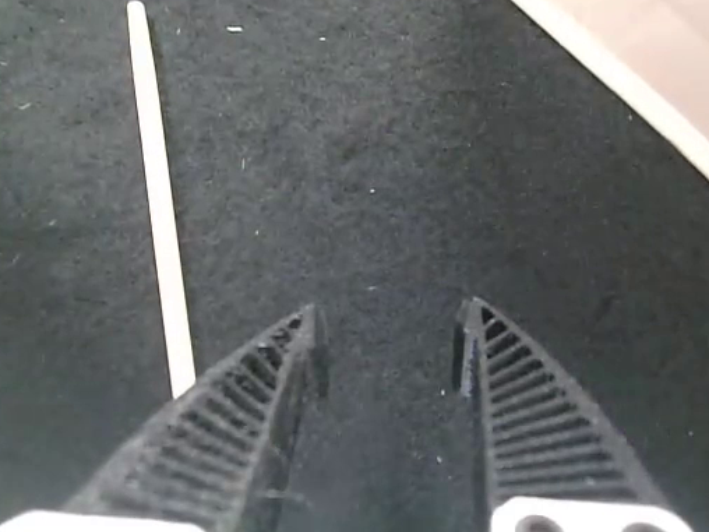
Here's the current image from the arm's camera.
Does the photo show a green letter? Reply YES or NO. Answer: NO
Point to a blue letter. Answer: This photo doesn't show any blue letter.
What's the depth of the spot at <699, 141> in this frame? Reply in plain English. Answer: The spot at <699, 141> appears at a camera distance of 18.9 cm.
The loose chopstick at <157, 190> is how far from the spot at <599, 314>? Reply in plain English. Answer: Measured in 3D, the distance from the spot at <599, 314> to the loose chopstick at <157, 190> is 12.5 cm.
